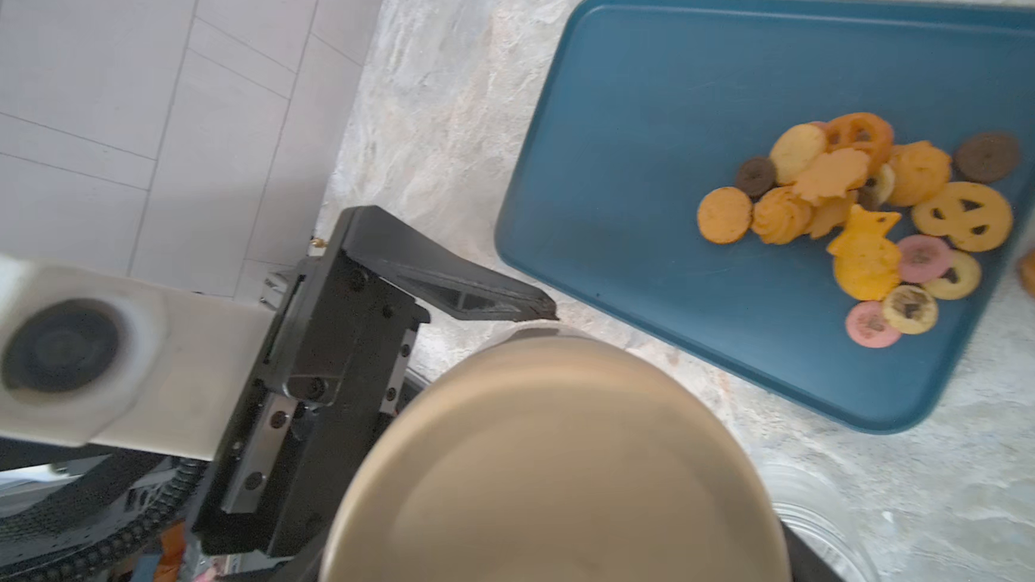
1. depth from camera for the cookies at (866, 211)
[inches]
10.1 in
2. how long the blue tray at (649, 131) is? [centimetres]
39.7 cm
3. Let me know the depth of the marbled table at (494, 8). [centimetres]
48.0 cm
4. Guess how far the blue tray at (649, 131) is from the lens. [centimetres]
37.2 cm
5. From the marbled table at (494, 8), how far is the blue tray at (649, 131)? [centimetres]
26.3 cm
